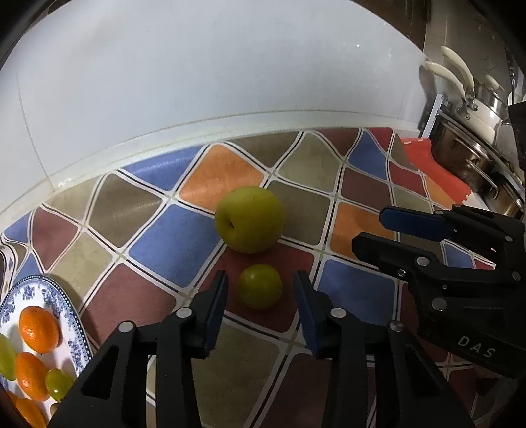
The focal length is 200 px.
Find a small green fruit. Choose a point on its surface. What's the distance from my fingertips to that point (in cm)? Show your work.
Where the fingertips would meet: pixel (259, 276), depth ≈ 13.1 cm
Small green fruit: pixel (259, 285), depth ≈ 11.5 cm
Forward = object depth − fingertip depth = 11.5 − 13.1 = -1.6 cm
Right of the fingertips ≈ 0.0 cm
Down from the fingertips ≈ 0.1 cm
Total distance = √(forward² + right² + down²) = √((-1.6)² + 0.0² + 0.1²) = 1.6 cm
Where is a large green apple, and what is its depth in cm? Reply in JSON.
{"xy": [250, 224], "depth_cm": 12.8}
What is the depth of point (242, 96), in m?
0.186
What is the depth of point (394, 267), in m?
0.083
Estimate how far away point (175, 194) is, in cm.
18.7
